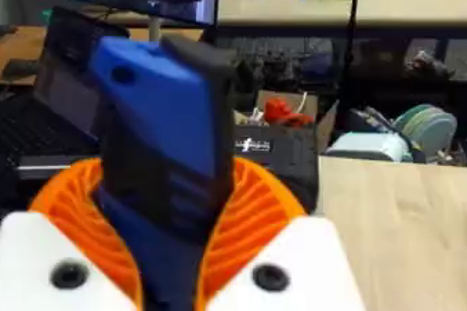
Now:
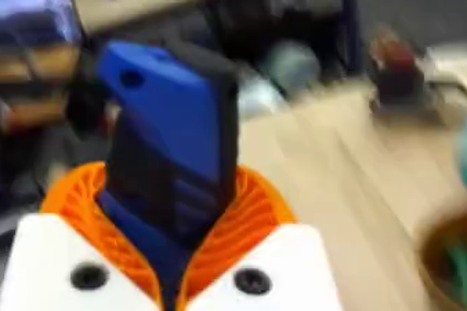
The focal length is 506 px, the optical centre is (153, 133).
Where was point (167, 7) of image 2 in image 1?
[304, 22]
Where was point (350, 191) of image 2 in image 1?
[465, 275]
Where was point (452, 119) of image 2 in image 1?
out of view
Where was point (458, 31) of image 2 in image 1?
out of view
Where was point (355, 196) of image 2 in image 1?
out of view
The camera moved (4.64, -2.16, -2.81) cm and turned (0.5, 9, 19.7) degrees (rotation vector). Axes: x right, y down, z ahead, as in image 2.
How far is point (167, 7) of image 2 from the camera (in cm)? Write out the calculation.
Match in image 1: (304, 22)
Lens distortion: small
With the camera's turn undone = (304, 22) rotated by (-0.5, -9, -19.7) degrees = (178, 0)
Shift in x = 178 - 167 = 11 px
Pixels from centre = 178 - 153 = 25 px
Depth = (focal length * move right - pixels from centre * move ahead) / shift = (506 * 4.64 - 25 * (-2.81)) / 11 = (2347.84 - (-70.25)) / 11 = 2418.09 / 11 = 219.8 cm
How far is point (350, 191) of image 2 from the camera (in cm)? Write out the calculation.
Match in image 1: (465, 275)
Lens distortion: small
With the camera's turn undone = (465, 275) rotated by (-0.5, -9, -19.7) degrees = (393, 176)
Shift in x = 393 - 350 = 43 px
Pixels from centre = 393 - 153 = 240 px
Depth = (focal length * move right - pixels from centre * move ahead) / shift = (506 * 4.64 - 240 * (-2.81)) / 43 = (2347.84 - (-674.4)) / 43 = 3022.24 / 43 = 70.3 cm
